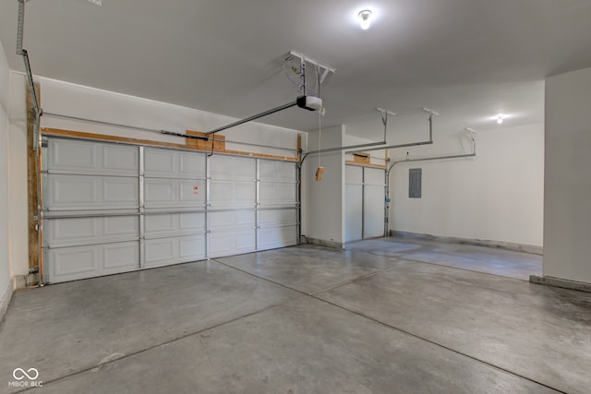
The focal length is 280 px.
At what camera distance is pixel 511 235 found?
6.96 m

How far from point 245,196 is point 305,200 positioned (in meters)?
1.86

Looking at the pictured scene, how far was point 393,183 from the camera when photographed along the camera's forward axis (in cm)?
943

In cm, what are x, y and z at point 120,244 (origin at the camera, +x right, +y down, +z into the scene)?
(-292, 80, 469)

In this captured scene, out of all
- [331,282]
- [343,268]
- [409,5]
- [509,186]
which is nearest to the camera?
[409,5]

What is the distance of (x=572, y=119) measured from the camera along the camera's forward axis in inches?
153

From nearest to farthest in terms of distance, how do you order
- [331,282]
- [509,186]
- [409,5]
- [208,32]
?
[409,5] < [208,32] < [331,282] < [509,186]

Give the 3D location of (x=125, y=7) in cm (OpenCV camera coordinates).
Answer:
(-152, -169, 251)

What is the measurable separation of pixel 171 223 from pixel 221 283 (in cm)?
181

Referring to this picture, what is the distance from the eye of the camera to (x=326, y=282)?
420cm

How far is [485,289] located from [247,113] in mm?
5099

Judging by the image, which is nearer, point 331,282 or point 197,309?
point 197,309

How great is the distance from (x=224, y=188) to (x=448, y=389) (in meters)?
5.06

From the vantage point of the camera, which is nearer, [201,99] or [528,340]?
[528,340]

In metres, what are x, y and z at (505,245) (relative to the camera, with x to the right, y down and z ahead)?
(5.27, 1.23, 7.04)

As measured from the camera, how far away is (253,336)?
2.63 metres

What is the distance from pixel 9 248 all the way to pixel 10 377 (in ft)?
8.13

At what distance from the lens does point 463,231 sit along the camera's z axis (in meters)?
7.82

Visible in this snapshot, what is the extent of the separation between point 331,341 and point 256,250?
4.19 m

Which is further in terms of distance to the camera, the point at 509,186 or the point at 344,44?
the point at 509,186

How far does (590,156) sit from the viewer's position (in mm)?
3752

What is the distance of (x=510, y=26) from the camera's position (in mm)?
2740

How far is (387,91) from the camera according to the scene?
455 cm
